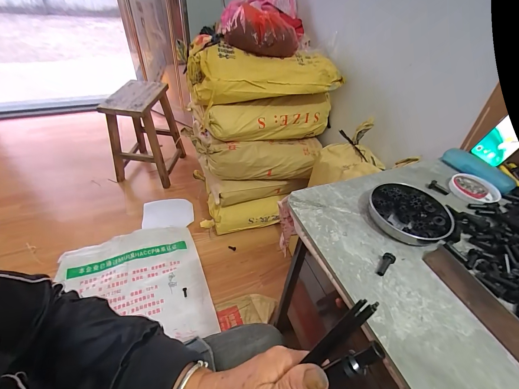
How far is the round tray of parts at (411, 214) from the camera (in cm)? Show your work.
Edge pixels: (370, 195), (450, 235)
Physical size ≈ 16.5 cm
Size in pixels = √((450 - 370)² + (235 - 195)²) = 89 px
Focal length ≈ 260 px
Distance = focal length × physical size / size in pixels = 260 × 16.5 / 89 = 48.2 cm
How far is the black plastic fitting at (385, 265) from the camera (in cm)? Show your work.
Edge pixels: (392, 253), (378, 275)
Physical size ≈ 3.9 cm
Size in pixels = √((392 - 378)² + (275 - 253)²) = 26 px
Distance = focal length × physical size / size in pixels = 260 × 3.9 / 26 = 39.0 cm
